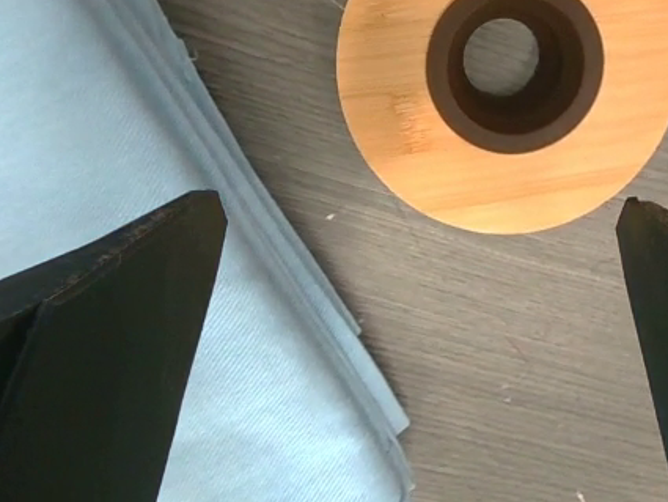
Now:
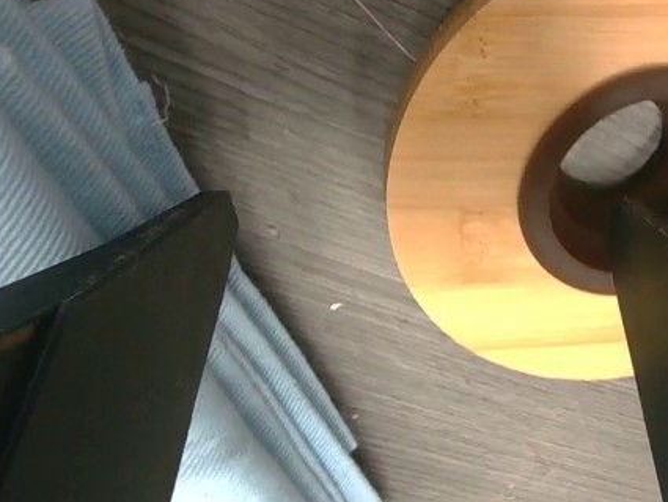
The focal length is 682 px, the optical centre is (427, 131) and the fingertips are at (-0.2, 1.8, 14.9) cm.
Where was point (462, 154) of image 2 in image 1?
[382, 53]
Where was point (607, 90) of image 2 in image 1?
out of view
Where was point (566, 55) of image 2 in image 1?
out of view
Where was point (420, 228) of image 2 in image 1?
[365, 113]
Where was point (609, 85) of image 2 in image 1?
out of view
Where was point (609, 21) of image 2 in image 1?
out of view
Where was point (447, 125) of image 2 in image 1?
[367, 33]
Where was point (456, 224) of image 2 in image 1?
[389, 106]
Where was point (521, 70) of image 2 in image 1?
out of view
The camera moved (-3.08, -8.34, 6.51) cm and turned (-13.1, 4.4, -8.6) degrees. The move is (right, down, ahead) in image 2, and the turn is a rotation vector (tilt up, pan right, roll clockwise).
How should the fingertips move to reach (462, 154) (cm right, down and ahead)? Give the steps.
In image 1: (382, 53)
Lens distortion: small
Without the rotation = (382, 53) rotated by (13.1, -4.4, 8.6) degrees = (350, -123)
Disparity in y = -123 - 154 = -277 px
Pixels from centre = -123 - 131 = -254 px
Depth = (focal length * move down - pixels from centre * move ahead) / disparity = (682 * (-8.34) - (-254) * 6.51) / (-277) = (-5687.88 - (-1653.54)) / (-277) = -4034.34 / (-277) = 14.6 cm
Right of the camera = (x - centre x) * depth / focal length = (462 - 427) * 14.6 / 682 = 0.7 cm
Down from the camera = (y - centre y) * depth / focal length = (154 - 131) * 14.6 / 682 = 0.5 cm
From the fingertips = (right, down, depth) - fingertips = (0.7, 0.5, 14.6) - (-0.2, 1.8, 14.9) = (0.9, -1.3, -0.3) cm
Would the fingertips close on that exact spot? maybe
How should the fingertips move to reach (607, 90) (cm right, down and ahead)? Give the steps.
In image 1: out of view, so can't triangulate
Estimated depth ~ 14.2 cm
Right of the camera = (x - centre x) * depth / focal length = (607 - 427) * 14.2 / 682 = 3.7 cm
Down from the camera = (y - centre y) * depth / focal length = (90 - 131) * 14.2 / 682 = -0.9 cm
From the fingertips = (right, down, depth) - fingertips = (3.7, -0.9, 14.2) - (-0.2, 1.8, 14.9) = (3.9, -2.7, -0.7) cm
Would the fingertips close on that exact spot? no
